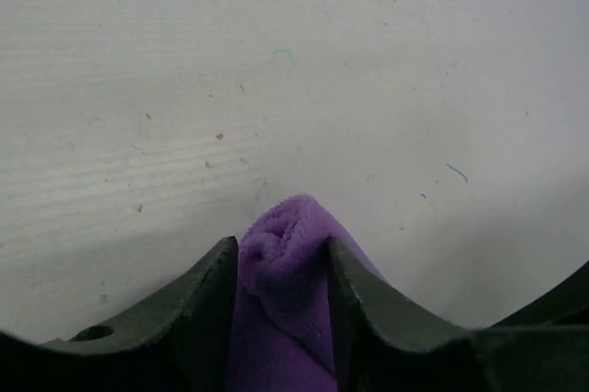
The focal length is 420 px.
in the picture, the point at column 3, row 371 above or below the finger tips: below
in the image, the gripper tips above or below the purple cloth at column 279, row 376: above
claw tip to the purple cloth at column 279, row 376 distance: 5.8 cm
